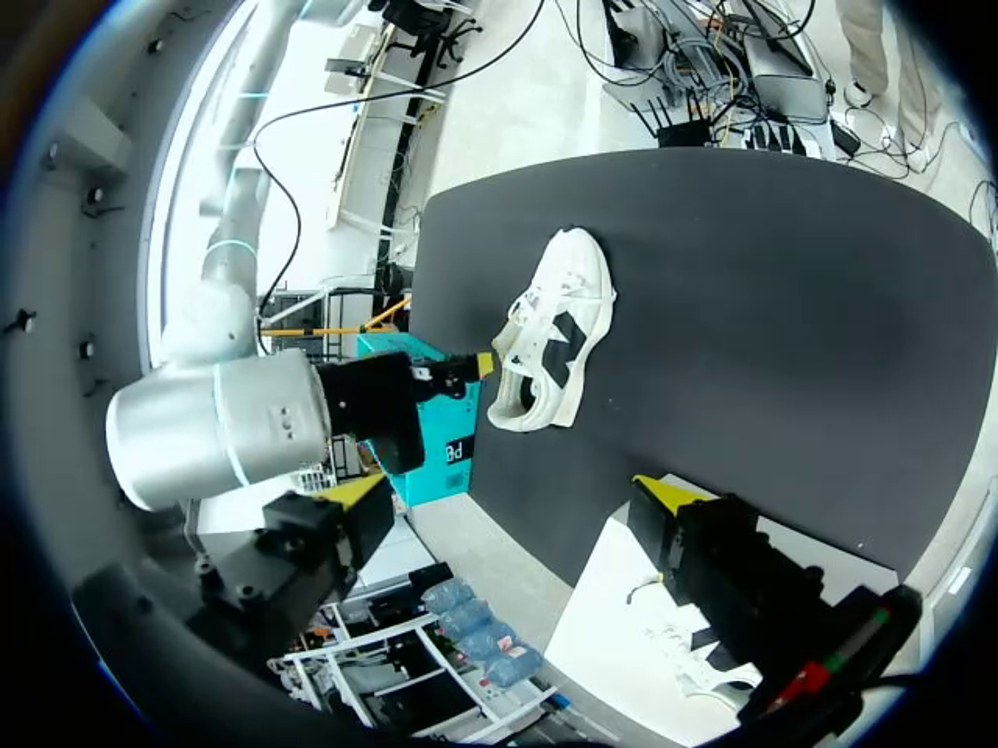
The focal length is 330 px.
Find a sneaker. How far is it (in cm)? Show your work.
Location: (554, 335)
Edges: (514, 431), (589, 234)
Apparent size = √((589 − 514)² + (431 − 234)²) = 211 px
Actual size ≈ 27.8 cm
Distance from the camera = focal length × actual size ÷ apparent size = 330 × 27.8 ÷ 211 = 43.5 cm
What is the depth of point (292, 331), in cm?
222.9
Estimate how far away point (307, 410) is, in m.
0.20
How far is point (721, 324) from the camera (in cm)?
30.4
